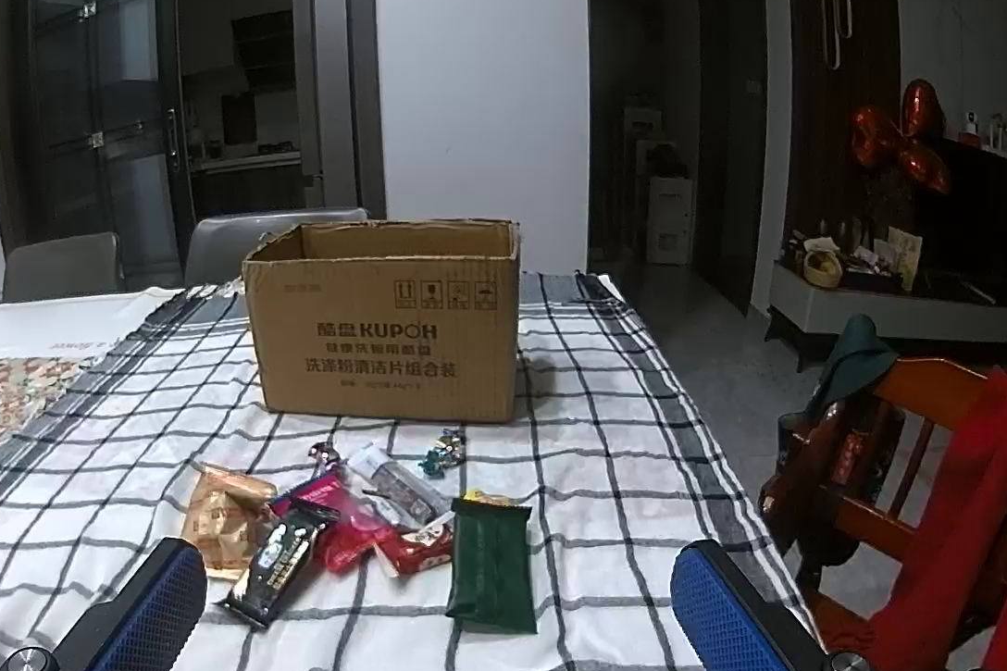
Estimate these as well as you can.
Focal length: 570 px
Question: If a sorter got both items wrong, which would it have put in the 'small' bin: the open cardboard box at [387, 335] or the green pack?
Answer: The open cardboard box.

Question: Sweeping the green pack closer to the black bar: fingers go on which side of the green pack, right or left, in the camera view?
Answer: Right.

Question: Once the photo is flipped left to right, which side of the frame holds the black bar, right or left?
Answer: Right.

